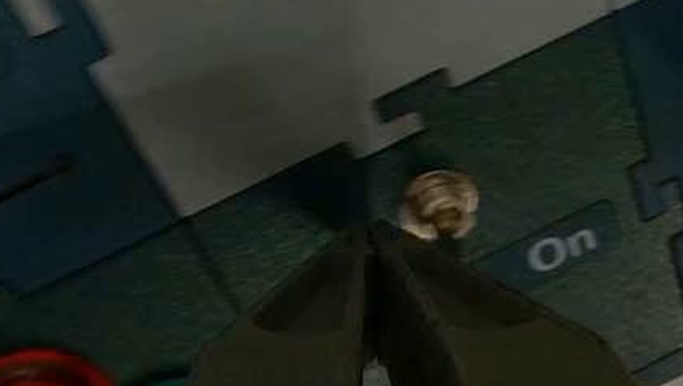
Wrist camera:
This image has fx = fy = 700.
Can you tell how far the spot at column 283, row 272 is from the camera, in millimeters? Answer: 160 millimetres
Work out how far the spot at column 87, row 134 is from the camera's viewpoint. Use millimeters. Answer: 136 millimetres
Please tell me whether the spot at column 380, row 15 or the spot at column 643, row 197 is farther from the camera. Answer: The spot at column 643, row 197
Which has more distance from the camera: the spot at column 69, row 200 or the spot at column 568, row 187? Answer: The spot at column 568, row 187
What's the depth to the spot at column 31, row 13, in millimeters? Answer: 123 millimetres
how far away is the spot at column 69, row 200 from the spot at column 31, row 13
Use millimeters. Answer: 39 millimetres
